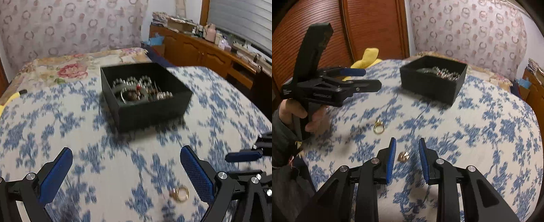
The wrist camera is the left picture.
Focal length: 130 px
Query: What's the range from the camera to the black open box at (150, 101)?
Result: approximately 0.177 metres
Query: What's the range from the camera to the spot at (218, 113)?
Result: approximately 0.262 metres
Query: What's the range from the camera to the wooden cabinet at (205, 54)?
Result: approximately 1.274 metres
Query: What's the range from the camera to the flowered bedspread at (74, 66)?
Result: approximately 1.011 metres
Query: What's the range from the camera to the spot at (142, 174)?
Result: approximately 0.158 metres
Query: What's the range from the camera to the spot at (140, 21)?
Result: approximately 1.822 metres
